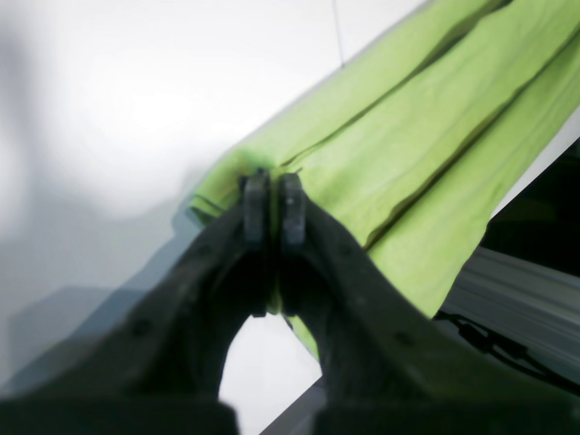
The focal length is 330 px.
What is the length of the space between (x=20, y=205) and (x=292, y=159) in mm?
91

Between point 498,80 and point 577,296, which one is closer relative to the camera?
point 498,80

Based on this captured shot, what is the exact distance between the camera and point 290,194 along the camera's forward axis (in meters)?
0.091

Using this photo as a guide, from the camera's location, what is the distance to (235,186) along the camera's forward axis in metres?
0.124

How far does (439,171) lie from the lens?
0.192 metres

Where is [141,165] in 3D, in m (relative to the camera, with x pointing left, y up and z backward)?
(0.050, 0.017, -0.108)

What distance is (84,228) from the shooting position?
0.103 m

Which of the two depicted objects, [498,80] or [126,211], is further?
[498,80]

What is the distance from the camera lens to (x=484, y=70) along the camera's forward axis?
188mm

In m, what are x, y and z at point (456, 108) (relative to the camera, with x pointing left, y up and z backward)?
(-0.090, 0.059, -0.181)

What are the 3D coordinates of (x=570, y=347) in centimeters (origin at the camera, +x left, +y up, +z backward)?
(-26.9, -12.6, -32.2)

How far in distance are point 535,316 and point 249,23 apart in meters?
0.384

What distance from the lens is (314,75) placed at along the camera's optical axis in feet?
0.447

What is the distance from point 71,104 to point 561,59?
0.304 meters

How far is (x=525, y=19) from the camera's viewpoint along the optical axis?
7.94 inches

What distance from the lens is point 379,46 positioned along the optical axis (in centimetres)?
14.8

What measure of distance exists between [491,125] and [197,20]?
18.8cm

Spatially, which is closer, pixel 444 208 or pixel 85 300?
pixel 85 300

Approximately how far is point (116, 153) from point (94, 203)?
0.018 meters

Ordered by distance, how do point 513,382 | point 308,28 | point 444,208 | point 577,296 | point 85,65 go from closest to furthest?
point 513,382, point 85,65, point 308,28, point 444,208, point 577,296

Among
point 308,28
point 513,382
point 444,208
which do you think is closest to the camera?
point 513,382

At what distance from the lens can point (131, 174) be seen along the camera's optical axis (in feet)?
0.351
